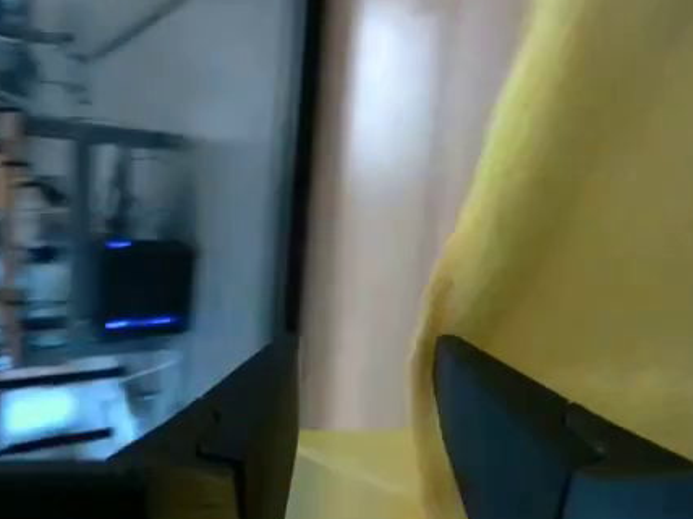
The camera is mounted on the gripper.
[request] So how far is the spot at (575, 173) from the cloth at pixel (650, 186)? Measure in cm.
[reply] 1.7 centimetres
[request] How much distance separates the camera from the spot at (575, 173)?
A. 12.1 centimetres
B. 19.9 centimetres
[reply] A
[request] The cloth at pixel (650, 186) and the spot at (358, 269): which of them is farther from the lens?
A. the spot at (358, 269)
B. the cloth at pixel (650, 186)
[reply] A
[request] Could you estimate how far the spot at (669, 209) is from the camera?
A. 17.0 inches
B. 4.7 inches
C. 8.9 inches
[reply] B
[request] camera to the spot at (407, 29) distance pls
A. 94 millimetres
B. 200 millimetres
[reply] B
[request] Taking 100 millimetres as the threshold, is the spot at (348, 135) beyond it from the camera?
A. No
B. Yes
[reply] B
